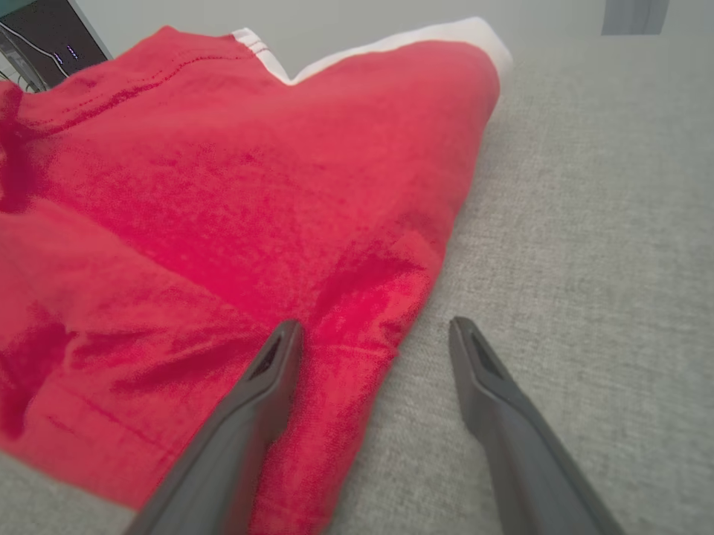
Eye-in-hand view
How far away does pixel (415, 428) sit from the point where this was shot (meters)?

0.089m

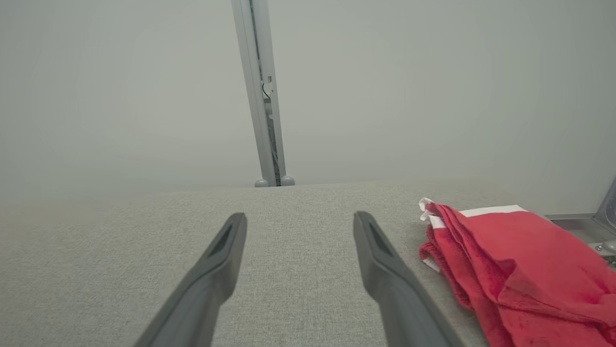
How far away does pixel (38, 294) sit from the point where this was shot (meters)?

0.239m

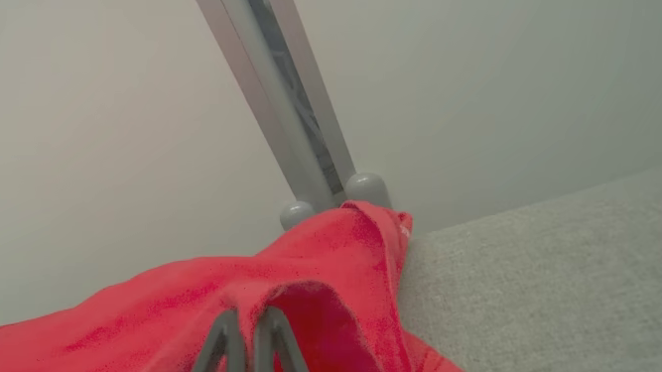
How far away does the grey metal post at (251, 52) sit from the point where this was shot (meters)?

0.436m

